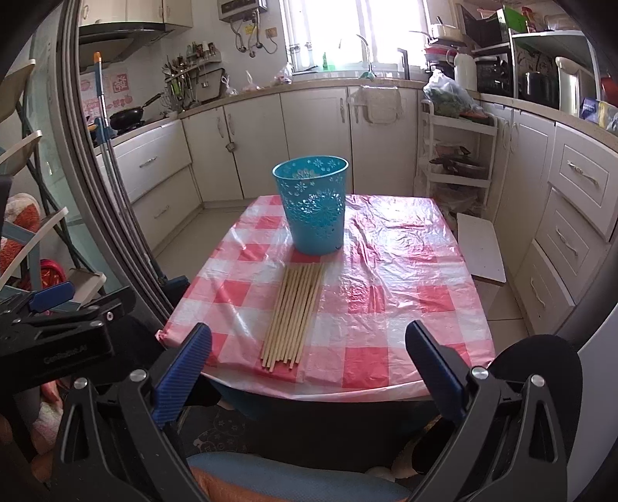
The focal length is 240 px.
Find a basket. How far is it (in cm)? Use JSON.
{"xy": [312, 184], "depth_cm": 34.2}
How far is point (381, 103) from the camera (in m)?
0.897
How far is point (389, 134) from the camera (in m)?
1.093
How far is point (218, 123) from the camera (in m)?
1.223
